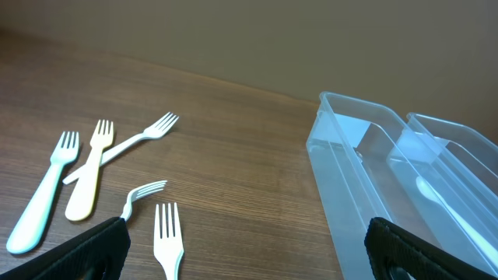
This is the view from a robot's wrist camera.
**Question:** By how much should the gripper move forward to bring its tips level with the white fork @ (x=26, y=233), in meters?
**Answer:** Looks like 0.087 m.

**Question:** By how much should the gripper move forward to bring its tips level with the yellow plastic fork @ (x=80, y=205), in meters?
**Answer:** Looks like 0.124 m.

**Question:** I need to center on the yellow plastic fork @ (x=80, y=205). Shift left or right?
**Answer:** Going by the photo, left.

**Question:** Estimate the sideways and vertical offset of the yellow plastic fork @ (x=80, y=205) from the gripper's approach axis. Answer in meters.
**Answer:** You'd move 0.168 m left and 0.095 m down.

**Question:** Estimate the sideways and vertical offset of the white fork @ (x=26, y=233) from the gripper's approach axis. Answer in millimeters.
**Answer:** Move the gripper 191 mm left and 94 mm down.

